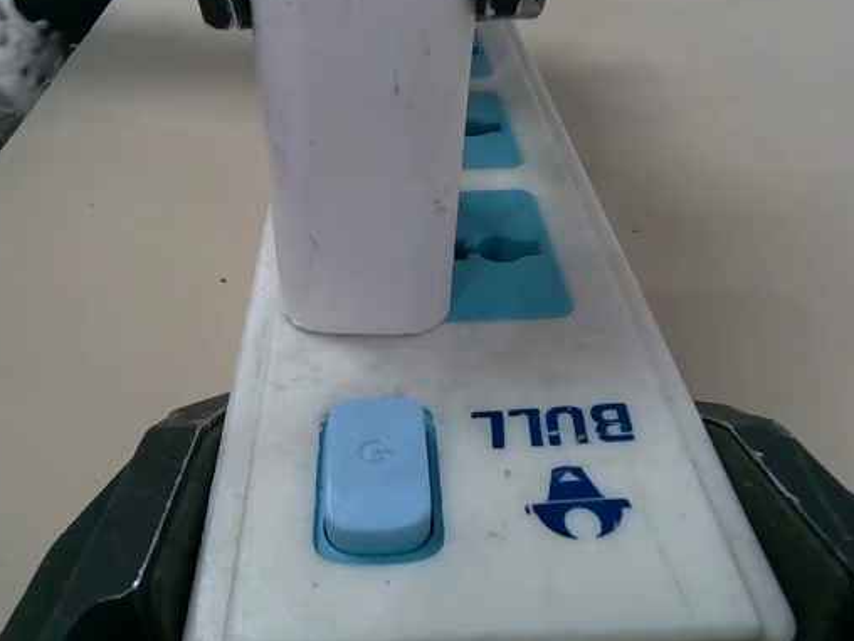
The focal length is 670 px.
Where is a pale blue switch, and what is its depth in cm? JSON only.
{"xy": [375, 456], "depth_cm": 6.9}
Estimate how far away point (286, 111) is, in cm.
7.1
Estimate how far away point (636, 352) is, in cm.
8.3
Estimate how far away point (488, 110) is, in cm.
13.5
